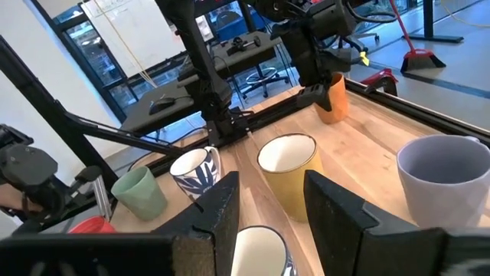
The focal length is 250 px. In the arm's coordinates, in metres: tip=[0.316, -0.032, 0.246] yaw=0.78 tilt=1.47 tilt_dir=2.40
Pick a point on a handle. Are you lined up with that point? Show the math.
Handle: pixel (211, 149)
Going straight down, the gripper lands: below the picture
Gap right in the picture ~ -0.161 m
Gap up in the picture ~ 0.376 m
Picture right, in the arm's axes = (cos(yaw), sin(yaw)) = (cos(0.78), sin(0.78)) = (0.711, 0.703)
Picture up, in the arm's axes = (-sin(yaw), cos(yaw)) = (-0.703, 0.711)
Move = gap right * picture right + gap up * picture up = -0.161 * (0.711, 0.703) + 0.376 * (-0.703, 0.711) = (-0.379, 0.154) m
New position = tip + move = (0.316, -0.032) + (-0.379, 0.154) = (-0.063, 0.122) m
Distance to move = sqrt((-0.379)**2 + 0.154**2) = 0.409 m
Lined up (within 0.02 m)? 0.409 >= 0.02, so no
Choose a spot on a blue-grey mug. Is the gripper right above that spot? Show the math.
Blue-grey mug: pixel (196, 167)
Going straight down, the gripper lands: below the picture
Gap right in the picture ~ -0.172 m
Gap up in the picture ~ 0.294 m
Picture right, in the arm's axes = (cos(yaw), sin(yaw)) = (cos(0.78), sin(0.78)) = (0.711, 0.703)
Picture up, in the arm's axes = (-sin(yaw), cos(yaw)) = (-0.703, 0.711)
Move = gap right * picture right + gap up * picture up = -0.172 * (0.711, 0.703) + 0.294 * (-0.703, 0.711) = (-0.329, 0.088) m
New position = tip + move = (0.316, -0.032) + (-0.329, 0.088) = (-0.013, 0.056) m
Distance to move = sqrt((-0.329)**2 + 0.088**2) = 0.341 m
Lined up (within 0.02 m)? 0.341 >= 0.02, so no
